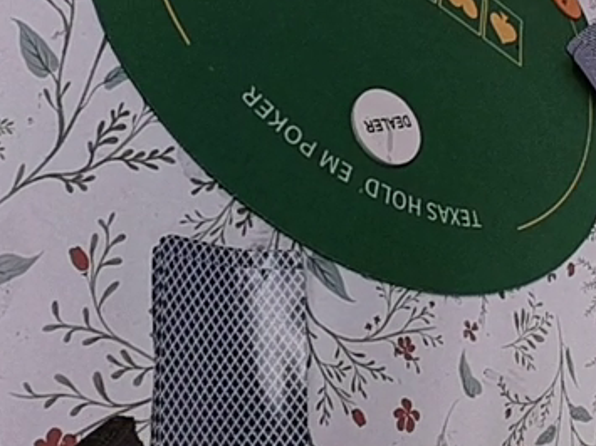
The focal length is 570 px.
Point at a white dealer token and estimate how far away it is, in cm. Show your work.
Position in the image: (385, 121)
Opposite edges: (357, 98), (415, 157)
Size in the image = √((415 − 357)² + (157 − 98)²) = 83 px
True size ≈ 4.8 cm
Depth = focal length × true size ÷ size in the image = 570 × 4.8 ÷ 83 = 33.0 cm
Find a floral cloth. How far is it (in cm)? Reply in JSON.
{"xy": [9, 208], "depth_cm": 19.6}
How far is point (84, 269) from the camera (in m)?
0.208
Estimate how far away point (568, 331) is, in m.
0.371
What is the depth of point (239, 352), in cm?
21.3
